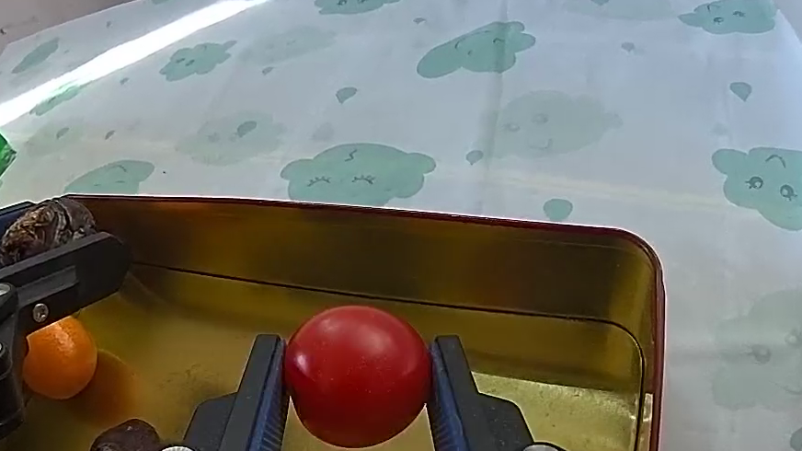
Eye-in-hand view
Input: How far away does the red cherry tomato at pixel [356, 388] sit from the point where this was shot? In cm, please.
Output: 10.3 cm.
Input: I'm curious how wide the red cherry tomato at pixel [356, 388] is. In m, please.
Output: 0.029 m.
